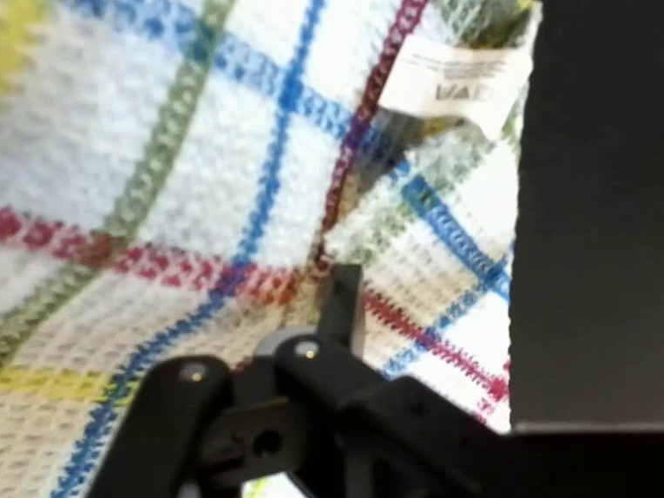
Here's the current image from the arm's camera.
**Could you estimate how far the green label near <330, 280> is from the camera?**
I'd need a view that shows the green label, and this one doesn't.

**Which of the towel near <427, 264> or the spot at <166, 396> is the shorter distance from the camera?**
When the towel near <427, 264> and the spot at <166, 396> are compared by distance to the camera, the closer is the spot at <166, 396>.

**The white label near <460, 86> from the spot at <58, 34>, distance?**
The vector from the white label near <460, 86> to the spot at <58, 34> has a length of 9.3 cm.

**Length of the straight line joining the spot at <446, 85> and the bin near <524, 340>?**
The camera can't see the bin from here.

